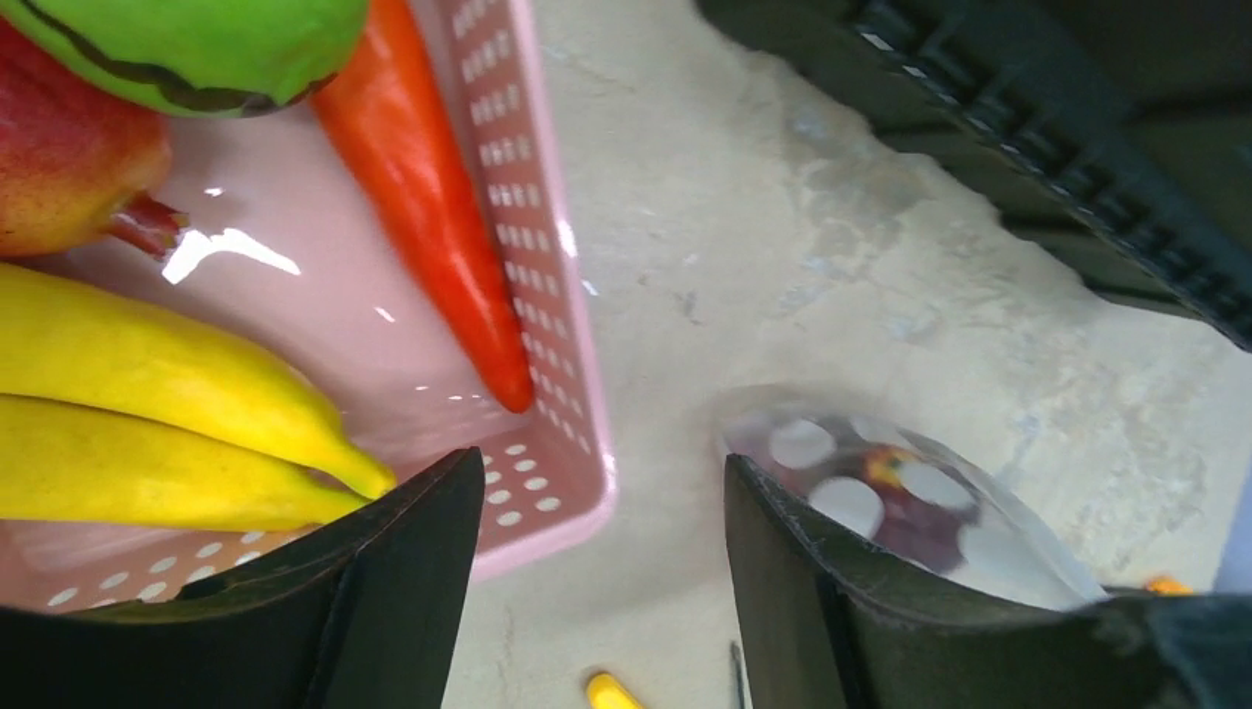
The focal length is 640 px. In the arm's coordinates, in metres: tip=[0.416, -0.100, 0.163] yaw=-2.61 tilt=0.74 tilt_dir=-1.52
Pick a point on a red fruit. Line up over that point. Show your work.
Red fruit: at (84, 144)
Where the gripper would land: (495, 362)
Gap right in the picture ≈ -0.110 m
Gap up in the picture ≈ 0.073 m
Picture right, in the arm's axes = (cos(yaw), sin(yaw)) = (cos(-2.61), sin(-2.61)) = (-0.862, -0.507)
Picture up, in the arm's axes = (-sin(yaw), cos(yaw)) = (0.507, -0.862)
Move = gap right · picture right + gap up · picture up = -0.110 · (-0.862, -0.507) + 0.073 · (0.507, -0.862) = (0.132, -0.007) m
New position = tip + move = (0.416, -0.100) + (0.132, -0.007) = (0.548, -0.107) m
Distance to move = √(0.132² + (-0.007)²) = 0.132 m
Lined up already (within 0.02 m)? 0.132 ≥ 0.02, so no
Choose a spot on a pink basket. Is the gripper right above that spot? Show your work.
Pink basket: at (284, 272)
Where the gripper would land: (495, 362)
Gap right in the picture ≈ -0.075 m
Gap up in the picture ≈ 0.036 m
Picture right, in the arm's axes = (cos(yaw), sin(yaw)) = (cos(-2.61), sin(-2.61)) = (-0.862, -0.507)
Picture up, in the arm's axes = (-sin(yaw), cos(yaw)) = (0.507, -0.862)
Move = gap right · picture right + gap up · picture up = -0.075 · (-0.862, -0.507) + 0.036 · (0.507, -0.862) = (0.083, 0.007) m
New position = tip + move = (0.416, -0.100) + (0.083, 0.007) = (0.499, -0.093) m
Distance to move = √(0.083² + 0.007²) = 0.083 m
Lined up (within 0.02 m)? 0.083 ≥ 0.02, so no
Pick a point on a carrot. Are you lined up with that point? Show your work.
Carrot: at (380, 104)
Where the gripper would land: (495, 362)
Gap right in the picture ≈ -0.040 m
Gap up in the picture ≈ 0.092 m
Picture right, in the arm's axes = (cos(yaw), sin(yaw)) = (cos(-2.61), sin(-2.61)) = (-0.862, -0.507)
Picture up, in the arm's axes = (-sin(yaw), cos(yaw)) = (0.507, -0.862)
Move = gap right · picture right + gap up · picture up = -0.040 · (-0.862, -0.507) + 0.092 · (0.507, -0.862) = (0.081, -0.059) m
New position = tip + move = (0.416, -0.100) + (0.081, -0.059) = (0.497, -0.159) m
Distance to move = √(0.081² + (-0.059)²) = 0.100 m
Lined up (within 0.02 m)? 0.100 ≥ 0.02, so no
